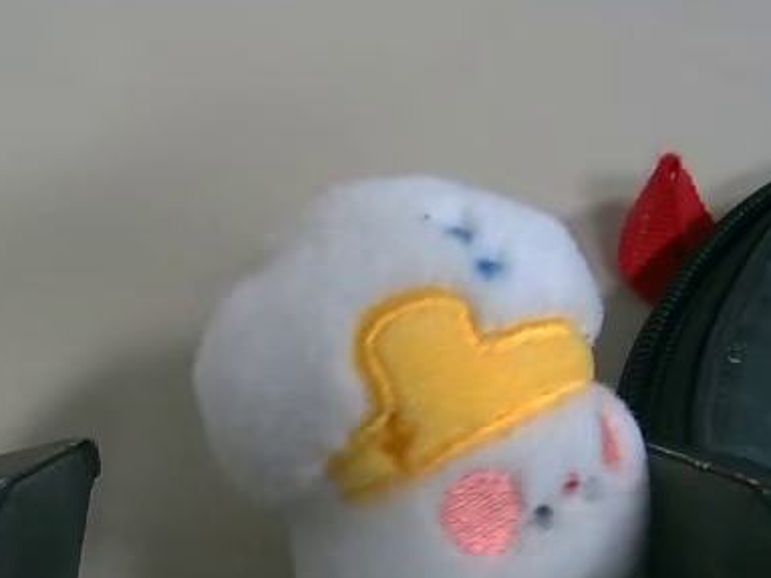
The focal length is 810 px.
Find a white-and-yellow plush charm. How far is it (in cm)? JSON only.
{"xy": [427, 456], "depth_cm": 8.1}
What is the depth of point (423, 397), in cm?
8.1
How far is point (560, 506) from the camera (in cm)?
8.5
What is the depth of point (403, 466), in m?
0.08
